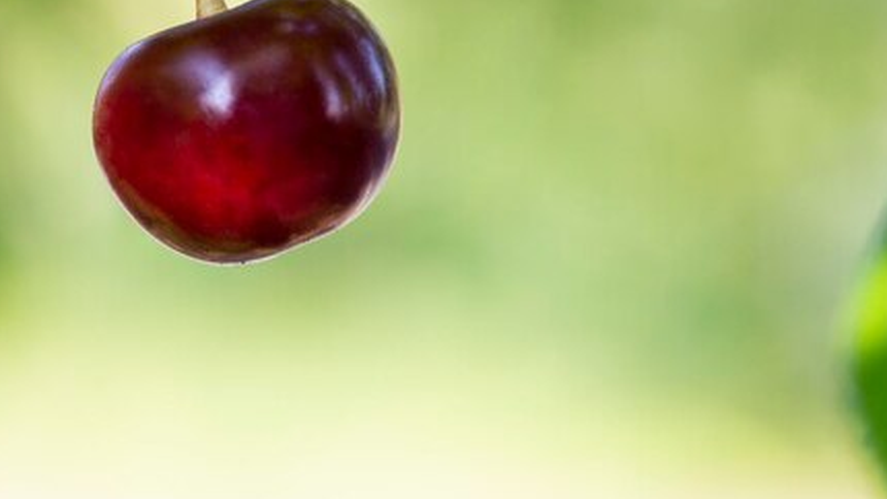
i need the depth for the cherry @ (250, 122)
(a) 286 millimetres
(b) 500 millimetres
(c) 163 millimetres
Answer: c
